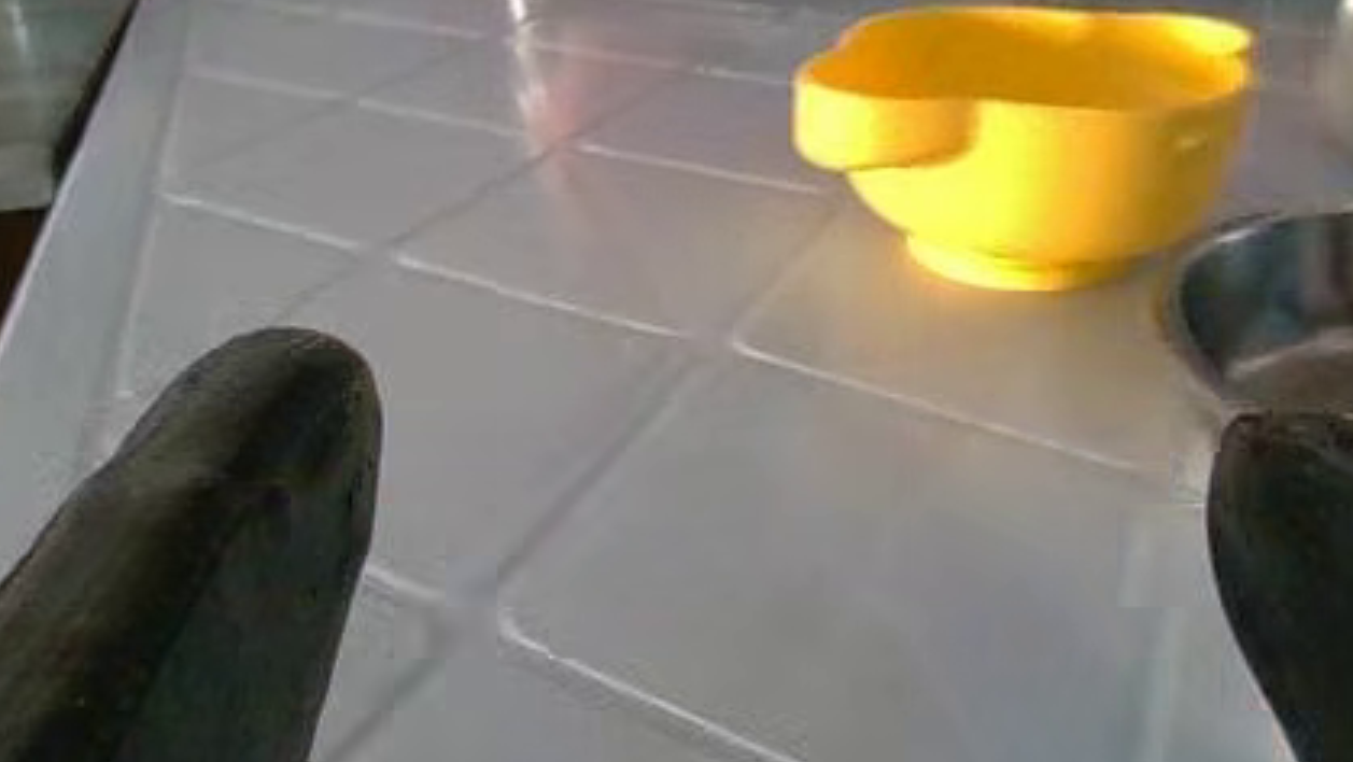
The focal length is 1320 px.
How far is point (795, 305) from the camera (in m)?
0.34
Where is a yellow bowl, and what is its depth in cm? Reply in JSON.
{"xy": [1038, 146], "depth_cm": 30.3}
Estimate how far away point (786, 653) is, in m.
0.21
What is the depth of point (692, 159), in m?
0.44
